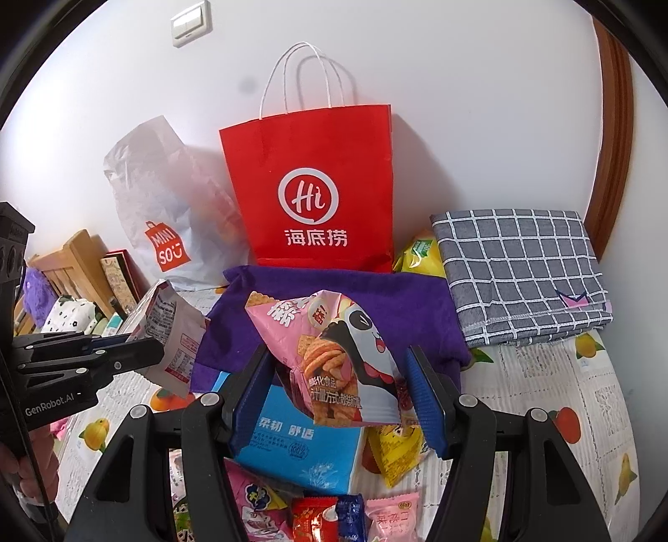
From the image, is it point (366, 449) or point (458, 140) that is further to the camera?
point (458, 140)

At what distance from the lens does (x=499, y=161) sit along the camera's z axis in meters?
0.345

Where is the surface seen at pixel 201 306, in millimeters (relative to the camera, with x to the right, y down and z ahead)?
(-245, 39, 410)

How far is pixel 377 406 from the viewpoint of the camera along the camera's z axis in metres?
0.093

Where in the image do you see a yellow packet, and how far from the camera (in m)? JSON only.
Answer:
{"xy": [419, 254], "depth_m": 0.387}

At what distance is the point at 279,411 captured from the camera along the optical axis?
0.667 ft

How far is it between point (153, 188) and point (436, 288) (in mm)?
443

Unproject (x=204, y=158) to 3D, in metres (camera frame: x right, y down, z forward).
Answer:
(-0.264, -0.247, 0.410)

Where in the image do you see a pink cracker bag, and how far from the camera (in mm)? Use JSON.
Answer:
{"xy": [334, 362], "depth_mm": 88}

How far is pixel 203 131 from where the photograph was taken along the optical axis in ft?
1.226

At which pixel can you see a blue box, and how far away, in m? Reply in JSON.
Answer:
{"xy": [296, 446], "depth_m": 0.178}

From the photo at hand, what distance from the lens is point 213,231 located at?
1.234 ft

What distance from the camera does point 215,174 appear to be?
1.411 feet

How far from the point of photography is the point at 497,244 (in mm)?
360

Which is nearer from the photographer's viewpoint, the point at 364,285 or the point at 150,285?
the point at 364,285

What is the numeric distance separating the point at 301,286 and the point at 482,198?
356 millimetres

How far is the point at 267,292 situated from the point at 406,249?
0.235m

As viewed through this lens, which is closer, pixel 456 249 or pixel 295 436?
pixel 295 436

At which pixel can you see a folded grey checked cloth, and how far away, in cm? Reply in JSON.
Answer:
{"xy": [522, 271], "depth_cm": 33.4}

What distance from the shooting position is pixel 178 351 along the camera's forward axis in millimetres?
167

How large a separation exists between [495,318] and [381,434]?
206 millimetres
